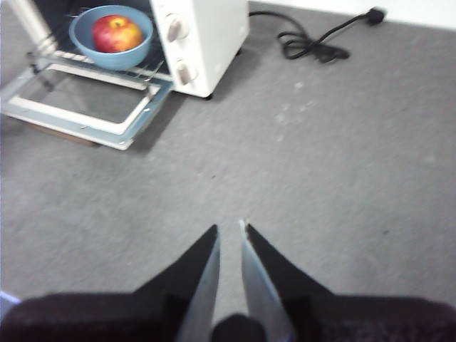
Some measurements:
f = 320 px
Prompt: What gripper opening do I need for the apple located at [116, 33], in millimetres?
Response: I'd say 69 millimetres.

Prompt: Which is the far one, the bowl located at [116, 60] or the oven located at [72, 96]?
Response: My answer is the oven.

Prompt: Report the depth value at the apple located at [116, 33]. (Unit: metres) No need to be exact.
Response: Looks like 0.47 metres.

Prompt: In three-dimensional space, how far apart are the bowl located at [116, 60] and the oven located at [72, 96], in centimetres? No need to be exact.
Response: 18 centimetres

